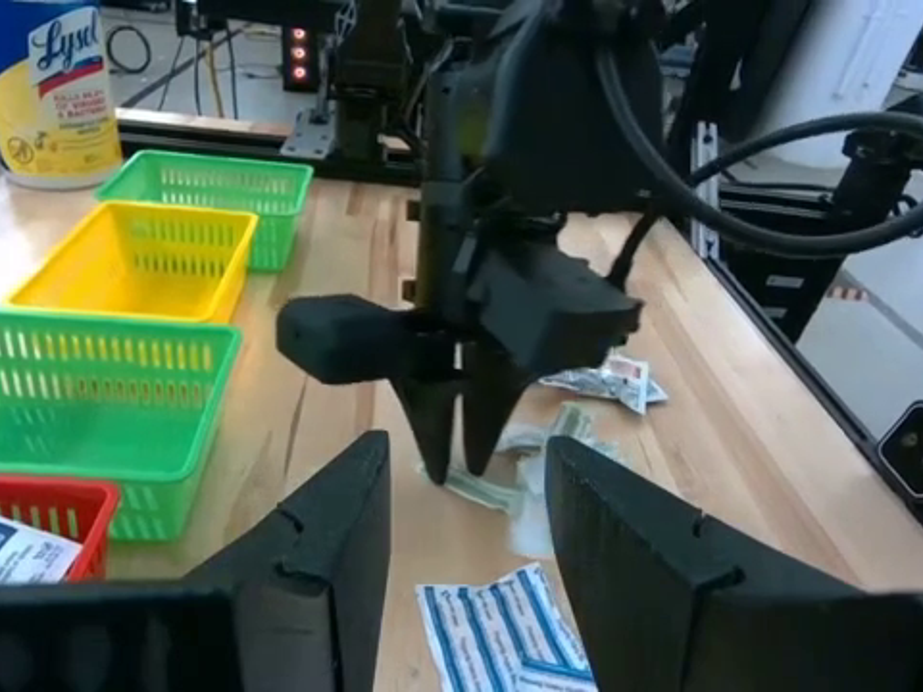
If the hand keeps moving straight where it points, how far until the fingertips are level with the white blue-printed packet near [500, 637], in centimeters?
The forward offset of the white blue-printed packet near [500, 637] from the gripper's fingertips along the tool axis is 11.3 centimeters.
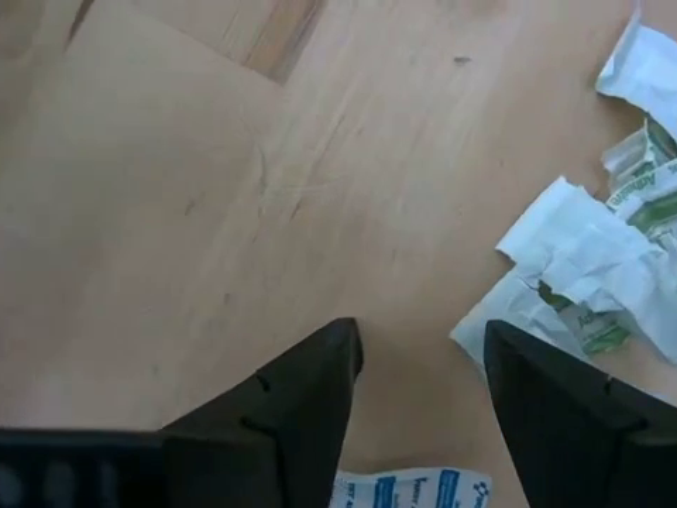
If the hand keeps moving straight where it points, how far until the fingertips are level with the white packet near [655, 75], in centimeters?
The forward offset of the white packet near [655, 75] from the gripper's fingertips along the tool axis is 2.5 centimeters.
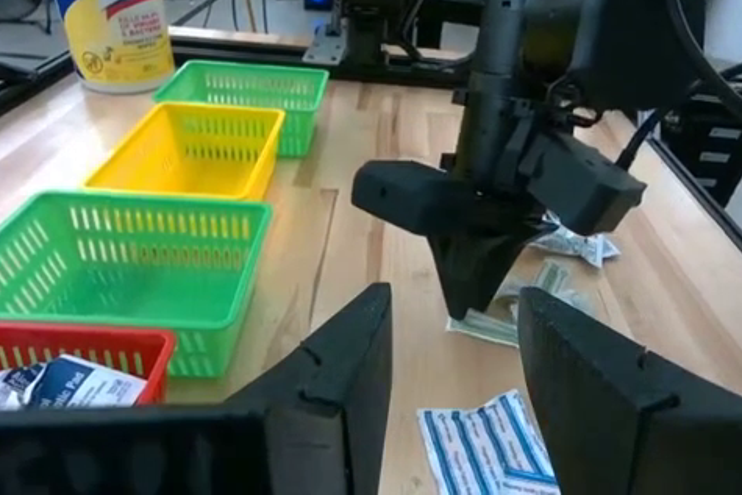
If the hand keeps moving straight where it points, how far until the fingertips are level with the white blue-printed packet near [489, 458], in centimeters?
The forward offset of the white blue-printed packet near [489, 458] from the gripper's fingertips along the tool axis is 11.0 centimeters.
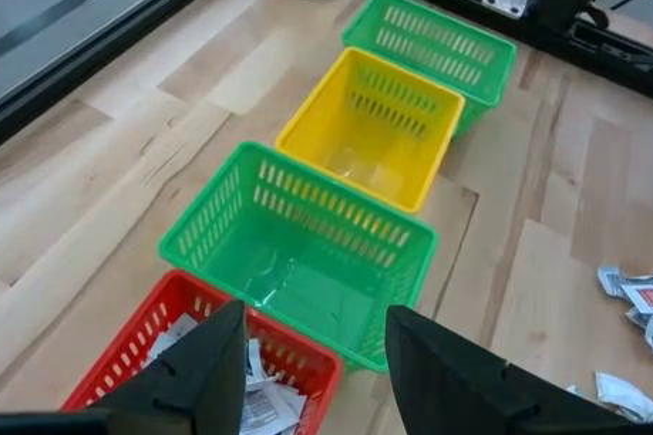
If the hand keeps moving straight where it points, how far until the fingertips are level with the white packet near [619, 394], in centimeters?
The forward offset of the white packet near [619, 394] from the gripper's fingertips along the tool axis is 17.0 centimeters.
